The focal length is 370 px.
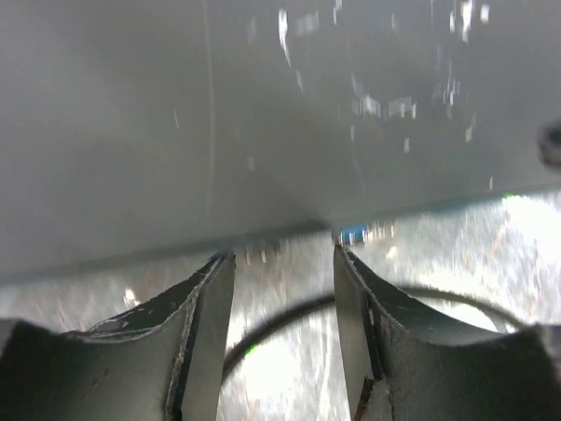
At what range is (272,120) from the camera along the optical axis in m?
0.13

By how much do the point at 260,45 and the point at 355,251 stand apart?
0.11 meters

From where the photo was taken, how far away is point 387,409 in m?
0.07

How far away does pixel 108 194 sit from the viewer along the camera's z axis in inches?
4.64

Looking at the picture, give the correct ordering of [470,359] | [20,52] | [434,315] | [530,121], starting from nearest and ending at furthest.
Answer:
[470,359] → [434,315] → [20,52] → [530,121]

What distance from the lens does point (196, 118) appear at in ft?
0.41

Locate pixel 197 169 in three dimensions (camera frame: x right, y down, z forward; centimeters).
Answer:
(-2.8, -1.4, 12.5)

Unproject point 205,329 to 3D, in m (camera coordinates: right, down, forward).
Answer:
(-0.020, 0.031, 0.096)

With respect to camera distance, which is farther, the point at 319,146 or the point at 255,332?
the point at 255,332

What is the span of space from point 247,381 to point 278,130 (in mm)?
125

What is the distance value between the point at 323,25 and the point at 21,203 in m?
0.12

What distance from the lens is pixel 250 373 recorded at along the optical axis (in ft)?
0.59

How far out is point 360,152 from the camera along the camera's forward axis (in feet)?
0.47

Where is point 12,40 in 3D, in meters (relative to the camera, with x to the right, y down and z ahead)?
(-0.080, -0.051, 0.109)

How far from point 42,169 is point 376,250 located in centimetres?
15.4

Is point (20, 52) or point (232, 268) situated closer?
point (20, 52)

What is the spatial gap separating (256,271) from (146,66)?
10.2 centimetres

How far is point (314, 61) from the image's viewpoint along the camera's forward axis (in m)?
0.14

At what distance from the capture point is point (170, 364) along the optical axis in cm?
6.8

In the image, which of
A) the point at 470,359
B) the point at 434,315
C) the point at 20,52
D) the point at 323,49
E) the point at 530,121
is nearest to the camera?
the point at 470,359

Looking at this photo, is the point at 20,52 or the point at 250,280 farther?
the point at 250,280

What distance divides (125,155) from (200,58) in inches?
1.62

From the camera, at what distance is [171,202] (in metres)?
0.12
